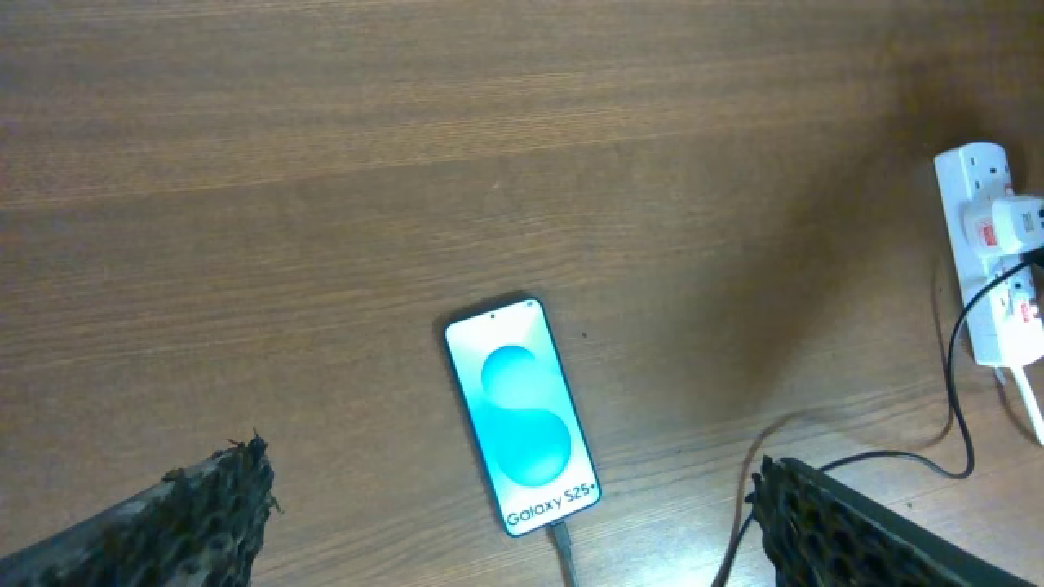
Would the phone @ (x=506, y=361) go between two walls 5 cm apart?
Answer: Nope.
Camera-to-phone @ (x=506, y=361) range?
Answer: 37.5 cm.
